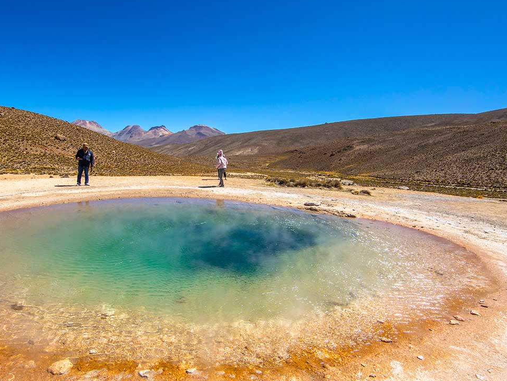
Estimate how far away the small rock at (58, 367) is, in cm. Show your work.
Endpoints: (48, 372), (72, 363)
Real size ≈ 29.1 cm
Size in the image = √((72 - 48)² + (372 - 363)²) = 26 px
Focal length ≈ 290 px
Depth = focal length × real size / size in the image = 290 × 29.1 / 26 = 324.6 cm
